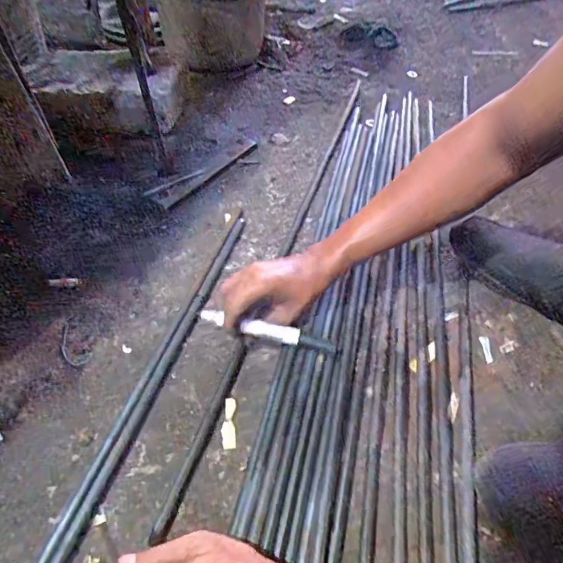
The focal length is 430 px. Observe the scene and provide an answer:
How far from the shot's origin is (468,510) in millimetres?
400

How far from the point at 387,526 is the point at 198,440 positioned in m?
0.20

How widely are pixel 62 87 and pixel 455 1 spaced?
1085 mm

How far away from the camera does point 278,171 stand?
713 millimetres

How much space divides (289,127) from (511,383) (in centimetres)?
55.9

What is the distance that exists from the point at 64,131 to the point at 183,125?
0.661ft

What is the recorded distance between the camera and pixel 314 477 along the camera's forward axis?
16.35 inches

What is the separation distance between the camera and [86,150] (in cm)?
63.5

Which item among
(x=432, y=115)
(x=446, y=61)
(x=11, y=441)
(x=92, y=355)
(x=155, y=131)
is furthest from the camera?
(x=446, y=61)

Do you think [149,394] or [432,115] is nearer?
[149,394]

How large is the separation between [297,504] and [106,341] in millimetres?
293

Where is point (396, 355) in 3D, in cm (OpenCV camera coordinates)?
(13.6, 8.8, 50.2)

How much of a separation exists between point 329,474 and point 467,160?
335mm

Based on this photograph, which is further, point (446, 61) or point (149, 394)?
point (446, 61)

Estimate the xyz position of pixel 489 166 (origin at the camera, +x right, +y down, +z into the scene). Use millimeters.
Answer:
(200, -111, 409)

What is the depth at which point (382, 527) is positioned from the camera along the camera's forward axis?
396mm

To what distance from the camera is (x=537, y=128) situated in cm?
37.9

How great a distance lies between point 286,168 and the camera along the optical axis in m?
0.72

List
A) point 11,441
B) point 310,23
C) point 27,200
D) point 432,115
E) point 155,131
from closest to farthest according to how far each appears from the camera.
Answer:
1. point 11,441
2. point 27,200
3. point 155,131
4. point 432,115
5. point 310,23

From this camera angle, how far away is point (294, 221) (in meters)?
0.64

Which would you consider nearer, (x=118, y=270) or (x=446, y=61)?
(x=118, y=270)

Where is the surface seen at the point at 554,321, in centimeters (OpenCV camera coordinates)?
(33.4, 4.9, 52.1)

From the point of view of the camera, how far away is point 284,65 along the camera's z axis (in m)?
0.93
